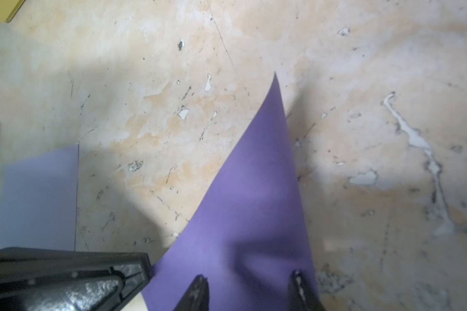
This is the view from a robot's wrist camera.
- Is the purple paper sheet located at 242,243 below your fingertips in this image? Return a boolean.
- False
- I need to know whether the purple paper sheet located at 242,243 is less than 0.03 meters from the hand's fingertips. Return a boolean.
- True
